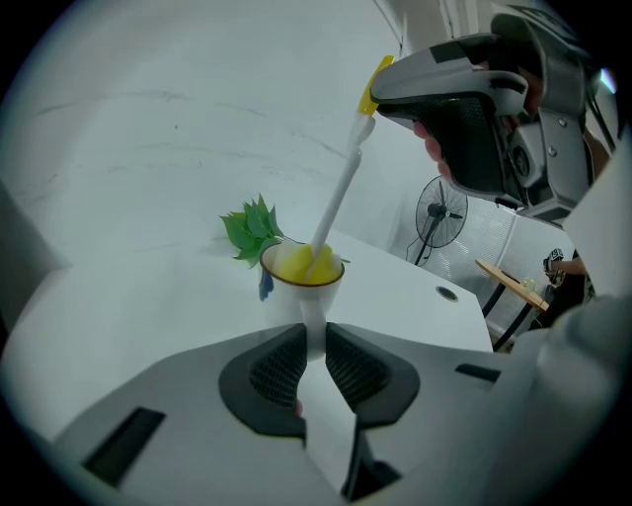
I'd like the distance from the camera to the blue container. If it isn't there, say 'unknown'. unknown
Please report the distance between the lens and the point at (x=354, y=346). 7 cm
